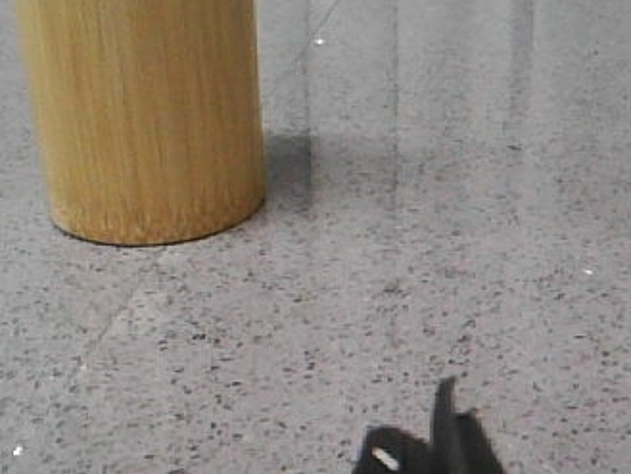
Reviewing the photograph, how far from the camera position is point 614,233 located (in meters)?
0.34

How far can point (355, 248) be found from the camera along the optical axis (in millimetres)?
335

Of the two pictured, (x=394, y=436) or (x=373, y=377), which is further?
(x=373, y=377)

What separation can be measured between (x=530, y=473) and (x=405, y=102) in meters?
0.28

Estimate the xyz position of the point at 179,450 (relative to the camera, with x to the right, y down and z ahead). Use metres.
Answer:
(-0.034, 0.054, 0.243)

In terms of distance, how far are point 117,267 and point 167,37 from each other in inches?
3.12

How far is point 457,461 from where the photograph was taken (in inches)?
3.92

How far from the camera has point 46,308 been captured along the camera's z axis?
1.011 ft

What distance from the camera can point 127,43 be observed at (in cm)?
30.8

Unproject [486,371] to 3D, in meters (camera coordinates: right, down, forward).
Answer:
(0.048, 0.038, 0.265)

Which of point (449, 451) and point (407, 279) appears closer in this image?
point (449, 451)

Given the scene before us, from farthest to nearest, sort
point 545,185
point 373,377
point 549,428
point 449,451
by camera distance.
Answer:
point 545,185 → point 373,377 → point 549,428 → point 449,451

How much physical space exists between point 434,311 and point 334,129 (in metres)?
0.17

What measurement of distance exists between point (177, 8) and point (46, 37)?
4.3 cm

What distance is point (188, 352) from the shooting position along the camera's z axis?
0.28 m

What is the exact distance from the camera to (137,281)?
32.0 cm

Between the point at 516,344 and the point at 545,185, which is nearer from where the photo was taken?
the point at 516,344

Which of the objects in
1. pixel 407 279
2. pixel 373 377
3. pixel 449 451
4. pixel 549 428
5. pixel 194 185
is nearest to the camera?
pixel 449 451

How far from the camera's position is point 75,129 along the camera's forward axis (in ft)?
1.07

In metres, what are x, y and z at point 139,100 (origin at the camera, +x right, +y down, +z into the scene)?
(-0.057, -0.045, 0.317)

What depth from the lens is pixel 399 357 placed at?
10.76 inches

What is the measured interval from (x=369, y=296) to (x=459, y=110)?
0.18 m

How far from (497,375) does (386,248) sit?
8.3cm
